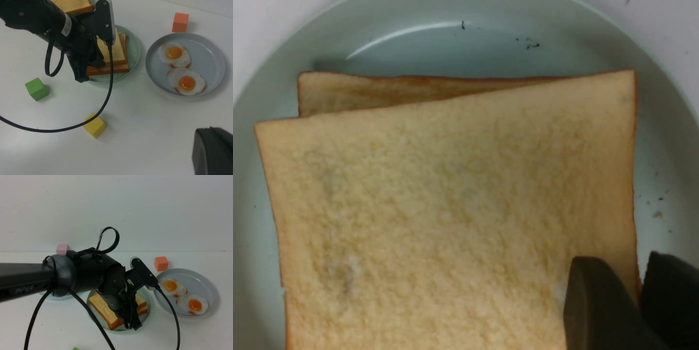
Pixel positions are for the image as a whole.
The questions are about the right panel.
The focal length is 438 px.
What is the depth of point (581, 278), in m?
0.104
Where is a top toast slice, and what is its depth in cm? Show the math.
Pixel: (451, 218)
Edge pixels: (272, 212), (633, 210)
Apparent span = sqrt((633 - 272)^2 + (212 - 210)^2) = 361 px
True span ≈ 11.0 cm
Distance from the camera = focal length * true span / apparent span = 438 * 11.0 / 361 = 13.3 cm
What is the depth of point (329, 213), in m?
0.136
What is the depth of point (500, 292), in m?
0.133
